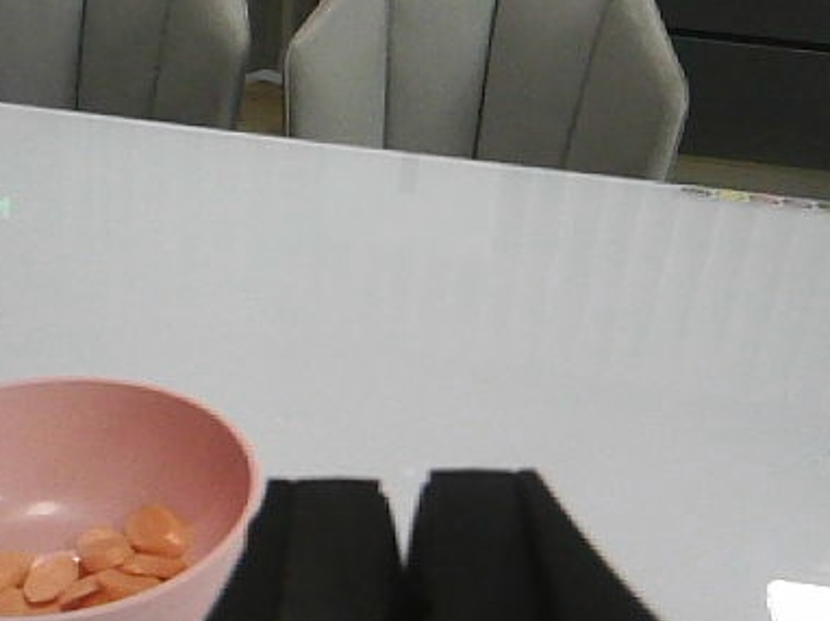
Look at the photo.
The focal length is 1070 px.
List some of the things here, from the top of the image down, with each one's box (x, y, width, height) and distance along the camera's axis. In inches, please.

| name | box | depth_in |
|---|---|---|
| orange carrot slice | [124, 504, 65, 52] | 15.7 |
| orange carrot slice | [76, 528, 57, 45] | 15.4 |
| orange carrot slice | [22, 552, 58, 52] | 15.0 |
| orange carrot slice | [120, 554, 67, 26] | 15.0 |
| orange carrot slice | [93, 569, 68, 30] | 14.4 |
| orange carrot slice | [56, 575, 46, 35] | 14.6 |

